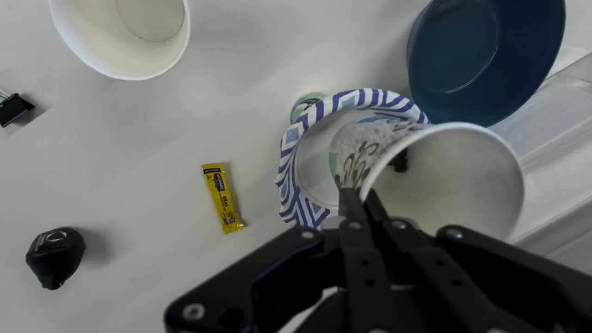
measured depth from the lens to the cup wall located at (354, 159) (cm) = 18.8
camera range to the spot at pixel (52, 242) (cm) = 39.8
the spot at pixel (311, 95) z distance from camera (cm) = 39.4
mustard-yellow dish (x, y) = Mustard-yellow dish not visible
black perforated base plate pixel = Not in this picture
